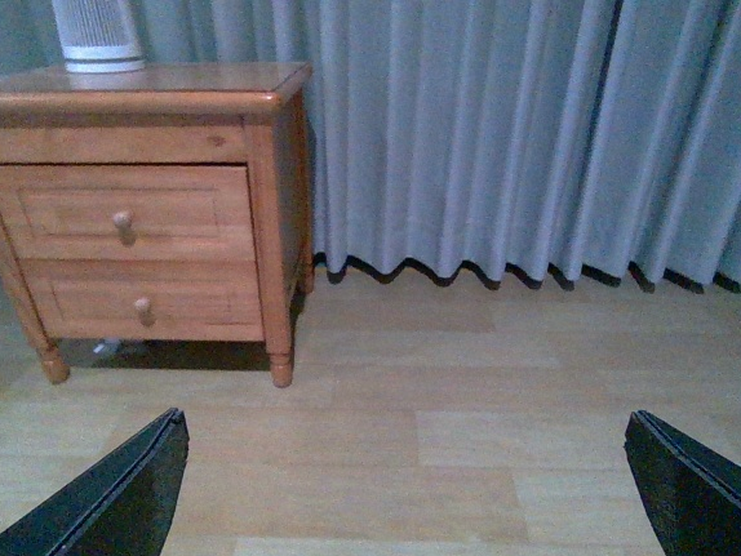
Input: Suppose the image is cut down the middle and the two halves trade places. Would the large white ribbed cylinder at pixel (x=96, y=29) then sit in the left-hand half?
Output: No
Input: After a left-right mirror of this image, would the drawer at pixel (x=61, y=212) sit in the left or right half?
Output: Right
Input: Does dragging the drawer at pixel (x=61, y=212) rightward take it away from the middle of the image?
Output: No
